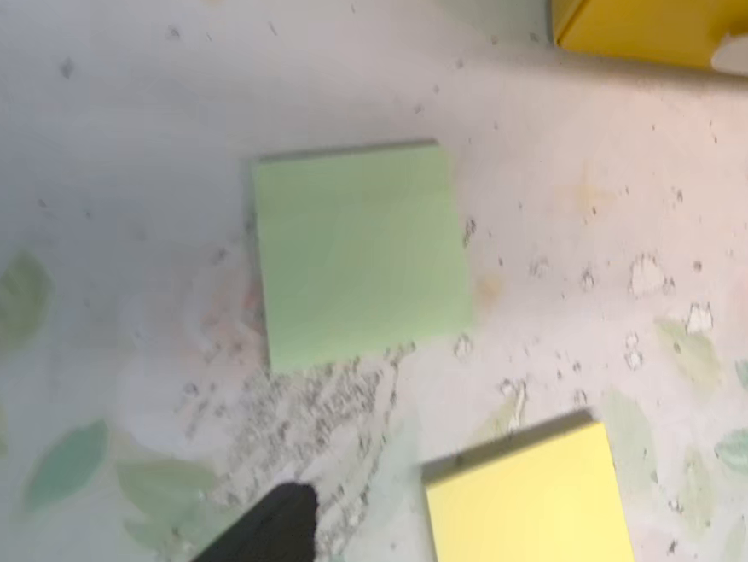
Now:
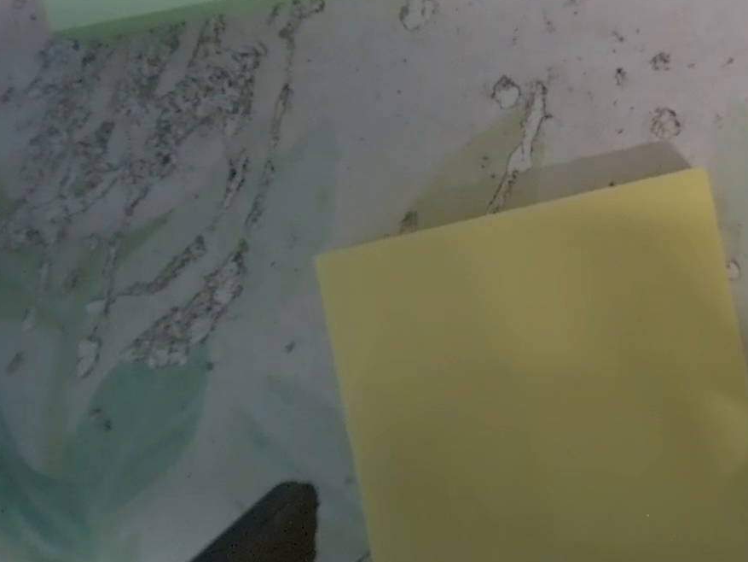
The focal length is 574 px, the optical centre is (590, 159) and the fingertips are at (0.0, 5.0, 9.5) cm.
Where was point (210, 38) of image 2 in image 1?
[350, 368]
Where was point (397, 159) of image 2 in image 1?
[452, 428]
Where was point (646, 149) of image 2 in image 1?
[573, 411]
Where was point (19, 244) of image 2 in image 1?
[222, 506]
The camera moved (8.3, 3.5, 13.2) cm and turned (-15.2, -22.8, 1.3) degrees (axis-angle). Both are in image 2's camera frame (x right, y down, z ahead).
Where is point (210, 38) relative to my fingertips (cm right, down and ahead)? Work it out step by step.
Same point in image 1: (350, 368)
Lens distortion: small
With the camera's turn undone = (350, 368) rotated by (15.2, 22.8, -1.3) degrees = (601, 199)
Shift in x = 601 - 210 = 391 px
Pixels from centre = 601 - 590 = 11 px
Depth = (focal length · move right - pixels from centre · move ahead) / shift = (574 · 8.3 - 11 · 13.2) / 391 = (4764.2 - 145.2) / 391 = 4619 / 391 = 11.8 cm
Right of the camera = (x - centre x) · depth / focal length = (210 - 590) · 11.8 / 574 = -7.8 cm
Down from the camera = (y - centre y) · depth / focal length = (38 - 159) · 11.8 / 574 = -2.5 cm
From the fingertips = (right, down, depth) - fingertips = (-7.8, -2.5, 11.8) - (0.0, 5.0, 9.5) = (-7.8, -7.5, 2.3) cm
Between the fingers? no
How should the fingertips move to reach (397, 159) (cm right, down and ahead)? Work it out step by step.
Same point in image 1: (452, 428)
Lens distortion: small
With the camera's turn undone = (452, 428) rotated by (15.2, 22.8, -1.3) degrees = (691, 256)
Shift in x = 691 - 397 = 294 px
Pixels from centre = 691 - 590 = 101 px
Depth = (focal length · move right - pixels from centre · move ahead) / shift = (574 · 8.3 - 101 · 13.2) / 294 = (4764.2 - 1333.2) / 294 = 3431 / 294 = 11.7 cm
Right of the camera = (x - centre x) · depth / focal length = (397 - 590) · 11.7 / 574 = -3.9 cm
Down from the camera = (y - centre y) · depth / focal length = (159 - 159) · 11.7 / 574 = 0.0 cm
From the fingertips = (right, down, depth) - fingertips = (-3.9, 0.0, 11.7) - (0.0, 5.0, 9.5) = (-3.9, -5.0, 2.2) cm
Between the fingers? no
